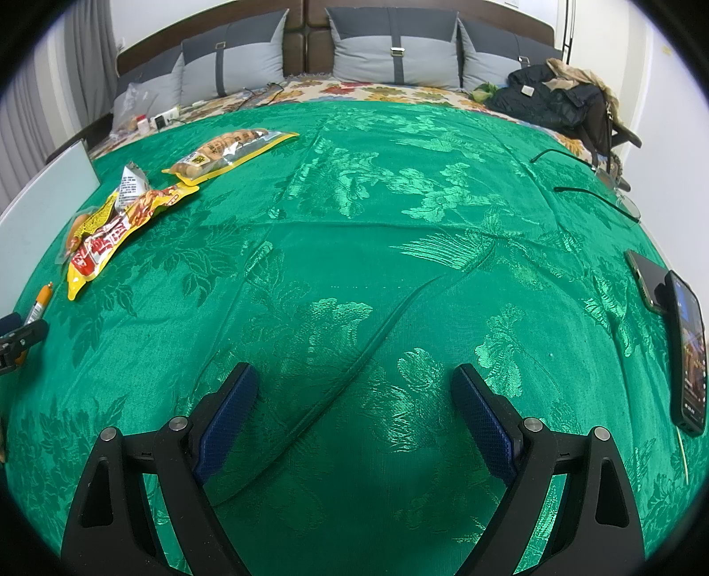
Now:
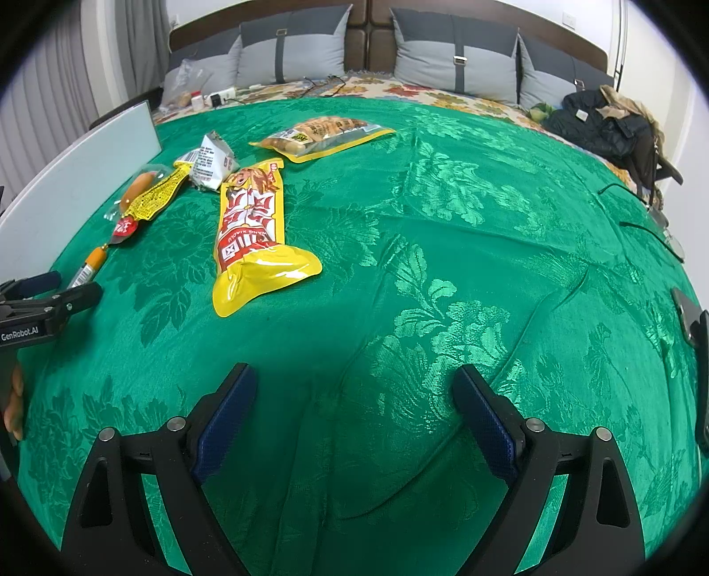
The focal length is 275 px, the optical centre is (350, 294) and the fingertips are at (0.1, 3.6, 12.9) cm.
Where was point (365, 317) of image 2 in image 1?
[219, 326]
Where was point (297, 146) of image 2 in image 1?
[195, 168]
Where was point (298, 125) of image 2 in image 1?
[202, 146]
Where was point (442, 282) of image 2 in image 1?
[298, 283]
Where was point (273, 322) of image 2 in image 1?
[152, 339]
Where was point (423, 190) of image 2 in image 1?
[306, 190]
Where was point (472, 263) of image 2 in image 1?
[337, 258]
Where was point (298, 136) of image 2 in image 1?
[197, 158]
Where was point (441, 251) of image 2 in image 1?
[305, 251]
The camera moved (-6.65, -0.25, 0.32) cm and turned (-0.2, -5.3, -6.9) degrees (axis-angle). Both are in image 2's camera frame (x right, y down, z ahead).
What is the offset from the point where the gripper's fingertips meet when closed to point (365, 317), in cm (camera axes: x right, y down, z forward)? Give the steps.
Match in image 1: (219, 326)
Lens distortion: too large to triangulate
Depth ≈ 13.8 cm
Right of the camera = (x − centre x) × depth ÷ focal length = (365 − 350) × 13.8 ÷ 275 = 0.8 cm
Down from the camera = (y − centre y) × depth ÷ focal length = (317 − 294) × 13.8 ÷ 275 = 1.2 cm
From the fingertips = (right, down, depth) − fingertips = (0.8, 1.2, 13.8) − (0.1, 3.6, 12.9) = (0.7, -2.4, 0.9) cm
Between the fingers? no
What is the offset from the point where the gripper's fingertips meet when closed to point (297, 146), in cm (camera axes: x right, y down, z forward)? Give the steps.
Match in image 1: (195, 168)
Lens distortion: too large to triangulate
Depth ≈ 22.7 cm
Right of the camera ≈ -5.0 cm
Down from the camera ≈ -13.8 cm
From the fingertips = (right, down, depth) − fingertips = (-5.0, -13.8, 22.7) − (0.1, 3.6, 12.9) = (-5.1, -17.4, 9.8) cm
Between the fingers? no
